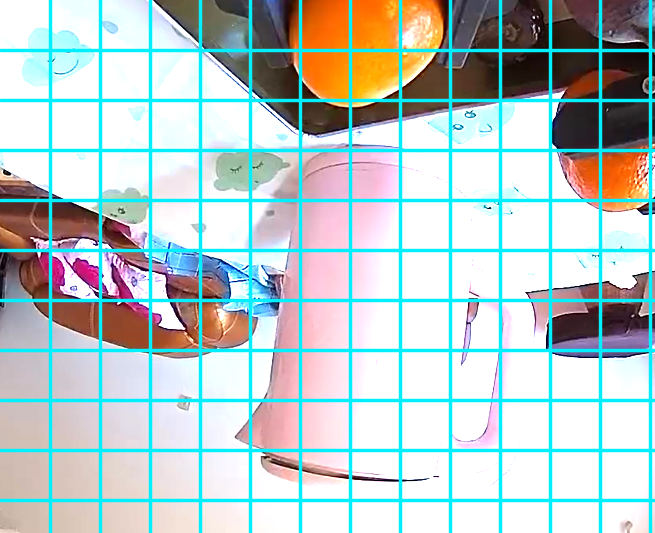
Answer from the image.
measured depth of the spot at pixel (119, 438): 9.4 feet.
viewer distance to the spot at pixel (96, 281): 8.2 feet.
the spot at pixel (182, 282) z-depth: 7.5 feet.
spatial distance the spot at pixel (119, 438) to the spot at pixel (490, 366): 7.8 feet.
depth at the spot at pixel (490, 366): 7.3 feet.
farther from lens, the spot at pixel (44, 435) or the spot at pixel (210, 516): The spot at pixel (44, 435).
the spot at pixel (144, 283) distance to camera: 7.4 feet.
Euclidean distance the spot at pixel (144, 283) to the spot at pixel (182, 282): 0.7 feet.
